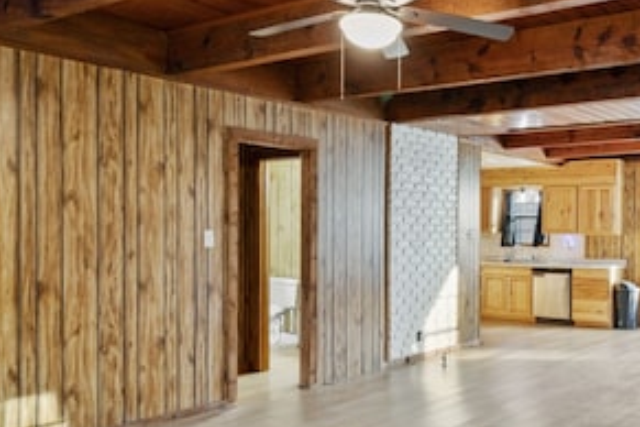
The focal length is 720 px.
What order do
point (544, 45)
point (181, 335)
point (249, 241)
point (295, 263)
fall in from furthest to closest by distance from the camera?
point (295, 263) > point (249, 241) > point (181, 335) > point (544, 45)

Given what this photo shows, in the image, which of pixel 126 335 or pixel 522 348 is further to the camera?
pixel 522 348

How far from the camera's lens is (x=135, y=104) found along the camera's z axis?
5.33 meters

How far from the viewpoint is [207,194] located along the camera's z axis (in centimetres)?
575

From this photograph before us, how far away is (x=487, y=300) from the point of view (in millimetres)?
11503

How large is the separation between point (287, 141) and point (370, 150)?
45.3 inches

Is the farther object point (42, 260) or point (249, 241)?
point (249, 241)

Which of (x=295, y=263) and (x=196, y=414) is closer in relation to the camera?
(x=196, y=414)

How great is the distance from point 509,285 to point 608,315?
172 cm

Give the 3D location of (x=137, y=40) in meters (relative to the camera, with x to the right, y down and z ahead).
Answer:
(-1.20, -1.16, 5.23)

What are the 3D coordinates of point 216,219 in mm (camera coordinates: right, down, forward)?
(-773, 55, 5802)

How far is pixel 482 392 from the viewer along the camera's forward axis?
19.9ft

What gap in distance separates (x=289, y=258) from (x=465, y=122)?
121 inches

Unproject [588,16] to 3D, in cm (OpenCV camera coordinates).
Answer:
(168, -123, 439)

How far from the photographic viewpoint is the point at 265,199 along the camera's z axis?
7284 mm

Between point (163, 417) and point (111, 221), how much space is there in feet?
4.80

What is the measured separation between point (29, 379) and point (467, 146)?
5751 mm

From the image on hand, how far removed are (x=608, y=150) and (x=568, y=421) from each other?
5.63 m

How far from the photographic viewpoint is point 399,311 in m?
7.47

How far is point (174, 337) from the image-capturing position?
18.1 feet

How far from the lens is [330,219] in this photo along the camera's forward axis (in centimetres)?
671

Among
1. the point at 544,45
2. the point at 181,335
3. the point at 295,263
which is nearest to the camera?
the point at 544,45

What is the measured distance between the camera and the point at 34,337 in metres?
4.76
